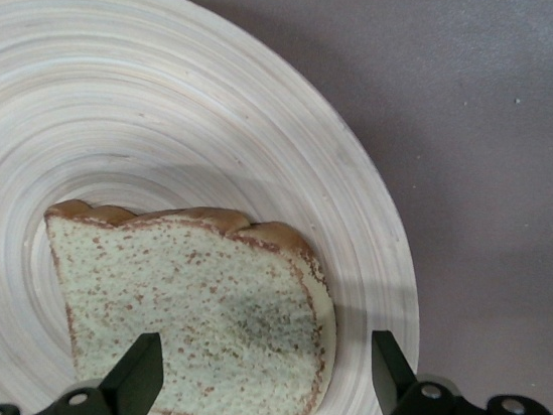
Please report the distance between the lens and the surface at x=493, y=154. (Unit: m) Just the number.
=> 0.167
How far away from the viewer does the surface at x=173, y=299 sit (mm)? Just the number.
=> 177
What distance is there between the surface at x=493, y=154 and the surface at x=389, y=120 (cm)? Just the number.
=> 4.8
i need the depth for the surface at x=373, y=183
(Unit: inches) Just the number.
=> 5.5
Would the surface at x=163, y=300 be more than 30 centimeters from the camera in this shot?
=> no
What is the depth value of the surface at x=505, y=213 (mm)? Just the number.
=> 173
